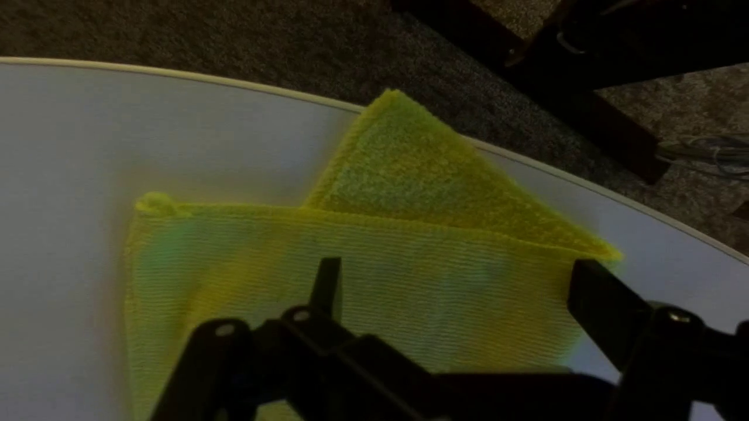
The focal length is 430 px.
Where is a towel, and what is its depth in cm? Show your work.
Pixel: (459, 252)
Edge pixels: (128, 274), (559, 215)
Size in the image = √((559 - 128)² + (274 - 215)²) = 435 px
Actual size ≈ 18.3 cm
Distance = focal length × actual size / size in the image = 430 × 18.3 / 435 = 18.1 cm
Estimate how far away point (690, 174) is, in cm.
86.9
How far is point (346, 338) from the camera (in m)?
0.100
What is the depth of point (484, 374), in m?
0.096
